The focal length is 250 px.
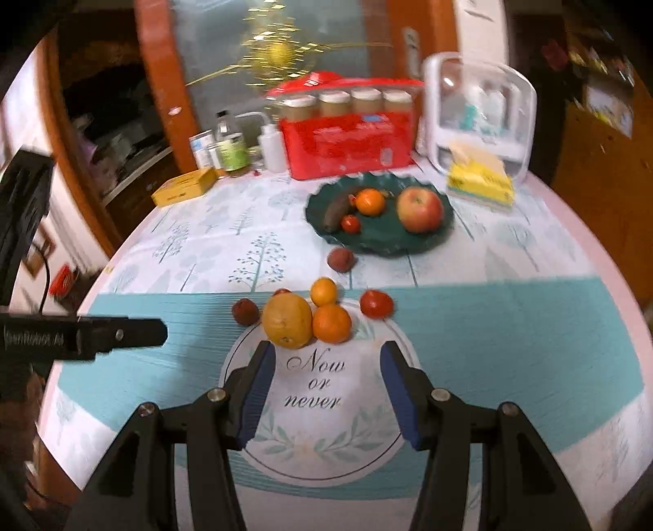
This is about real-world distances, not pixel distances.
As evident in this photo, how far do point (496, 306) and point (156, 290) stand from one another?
1.659 feet

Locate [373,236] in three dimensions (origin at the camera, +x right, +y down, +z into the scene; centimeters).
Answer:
(6.8, -6.5, 35.8)

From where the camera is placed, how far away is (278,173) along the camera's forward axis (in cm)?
59.2

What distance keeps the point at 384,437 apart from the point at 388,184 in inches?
16.95

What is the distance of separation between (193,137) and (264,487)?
0.84 m

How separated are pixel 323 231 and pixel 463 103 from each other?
1.642 feet

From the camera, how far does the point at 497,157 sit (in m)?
0.40

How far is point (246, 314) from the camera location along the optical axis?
0.27m

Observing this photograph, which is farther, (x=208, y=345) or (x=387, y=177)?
(x=387, y=177)

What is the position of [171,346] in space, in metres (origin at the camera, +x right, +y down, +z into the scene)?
(-0.203, 0.086, 0.271)

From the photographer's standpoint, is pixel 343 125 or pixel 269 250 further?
pixel 343 125

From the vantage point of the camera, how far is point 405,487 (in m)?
0.15

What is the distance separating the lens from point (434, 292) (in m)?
0.28

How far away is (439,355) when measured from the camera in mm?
227

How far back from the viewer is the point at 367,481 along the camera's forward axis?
156mm

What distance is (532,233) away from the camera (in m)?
0.33

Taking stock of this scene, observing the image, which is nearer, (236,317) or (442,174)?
(236,317)

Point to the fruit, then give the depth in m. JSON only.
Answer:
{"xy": [288, 321], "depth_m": 0.225}
